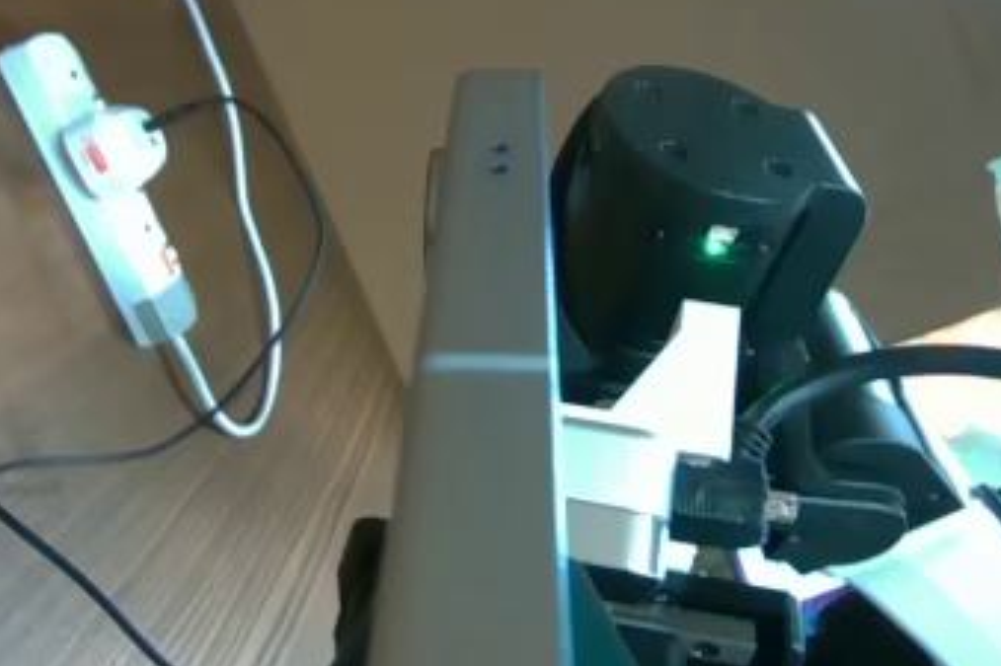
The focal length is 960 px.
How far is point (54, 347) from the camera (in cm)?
53.9
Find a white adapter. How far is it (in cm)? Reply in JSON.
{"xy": [99, 149], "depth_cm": 57.0}
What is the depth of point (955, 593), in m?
0.335
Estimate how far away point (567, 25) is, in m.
0.930
